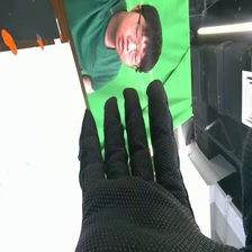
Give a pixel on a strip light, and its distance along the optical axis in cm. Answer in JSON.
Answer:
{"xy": [225, 28], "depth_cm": 145.5}

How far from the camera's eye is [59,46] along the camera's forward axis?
329mm

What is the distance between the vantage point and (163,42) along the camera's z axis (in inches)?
48.30

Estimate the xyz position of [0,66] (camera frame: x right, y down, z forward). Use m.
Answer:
(-0.157, -0.040, 0.157)

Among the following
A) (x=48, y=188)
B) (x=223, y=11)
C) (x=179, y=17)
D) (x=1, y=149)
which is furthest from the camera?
(x=223, y=11)

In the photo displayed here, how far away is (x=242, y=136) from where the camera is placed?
170.2cm

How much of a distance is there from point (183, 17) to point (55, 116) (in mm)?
1301

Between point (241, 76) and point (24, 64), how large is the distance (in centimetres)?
194.2

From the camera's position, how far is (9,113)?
15.8cm

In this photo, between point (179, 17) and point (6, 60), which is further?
point (179, 17)

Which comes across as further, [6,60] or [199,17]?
[199,17]

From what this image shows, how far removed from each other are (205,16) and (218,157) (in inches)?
52.32

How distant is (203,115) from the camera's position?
2.07m

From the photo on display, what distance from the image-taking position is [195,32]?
197.2cm

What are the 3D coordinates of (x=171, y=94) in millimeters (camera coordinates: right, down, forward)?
(454, -179, 1303)

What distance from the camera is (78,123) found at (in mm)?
376

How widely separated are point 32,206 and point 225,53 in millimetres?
2028

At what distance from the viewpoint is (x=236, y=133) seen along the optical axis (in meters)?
1.76
